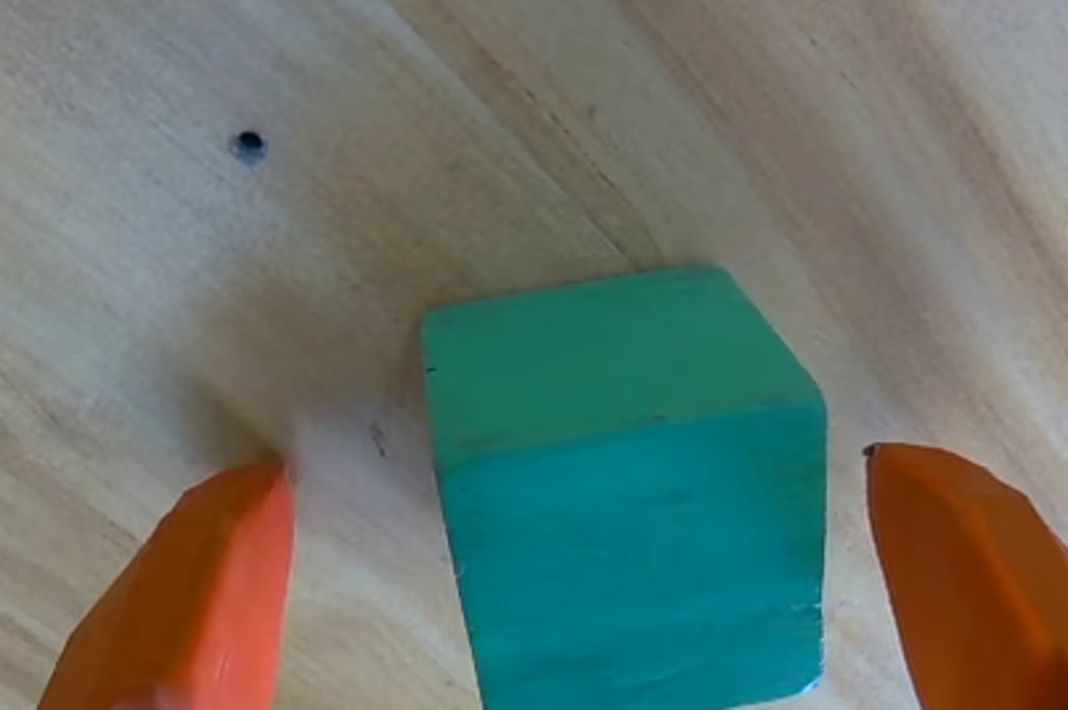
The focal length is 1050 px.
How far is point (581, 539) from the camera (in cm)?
10.9
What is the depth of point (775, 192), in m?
0.136
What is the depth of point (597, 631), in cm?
11.5
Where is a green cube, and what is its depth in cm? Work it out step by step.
Pixel: (626, 496)
Opposite edges: (447, 532), (826, 466)
Size in the image = sqrt((826 - 447)**2 + (532 - 466)**2) = 385 px
Real size ~ 4.0 cm
Depth = focal length * real size / size in the image = 1050 * 4.0 / 385 = 10.9 cm
